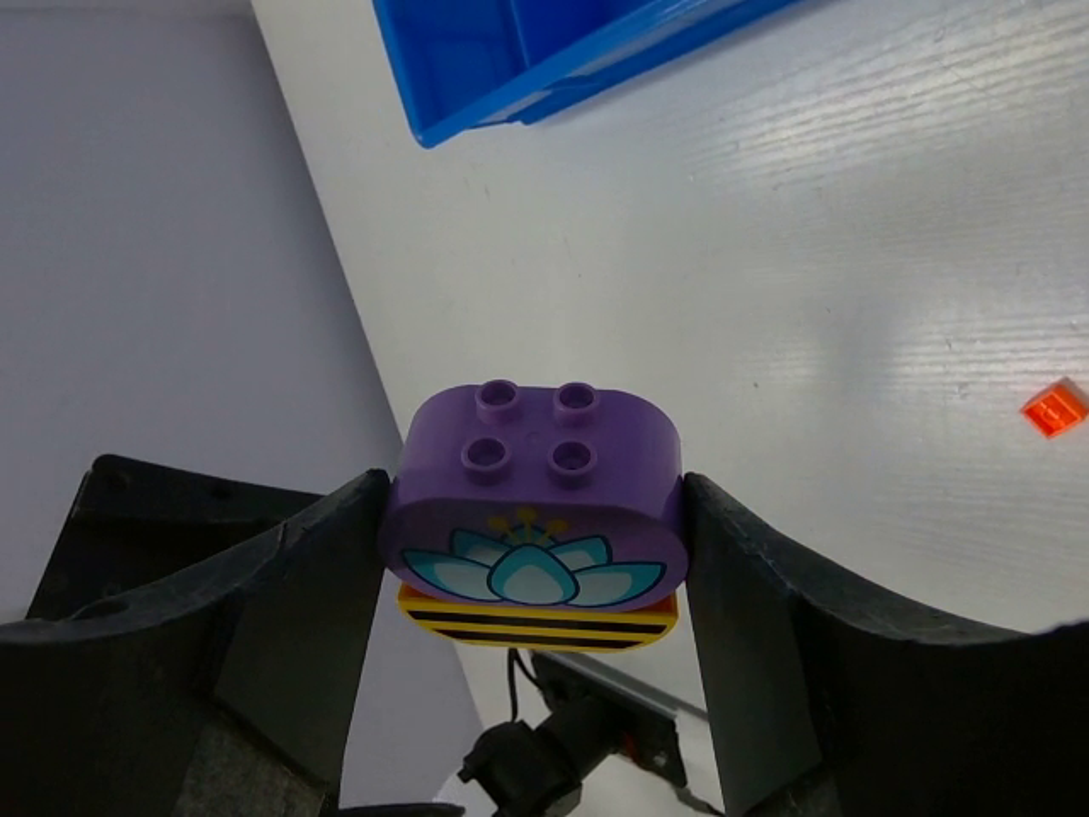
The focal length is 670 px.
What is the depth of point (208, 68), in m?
0.689
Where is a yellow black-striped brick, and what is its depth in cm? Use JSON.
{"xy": [538, 622], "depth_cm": 14.9}
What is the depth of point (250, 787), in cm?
8.3
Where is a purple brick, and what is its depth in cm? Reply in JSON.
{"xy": [538, 465], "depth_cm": 12.7}
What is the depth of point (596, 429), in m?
0.132
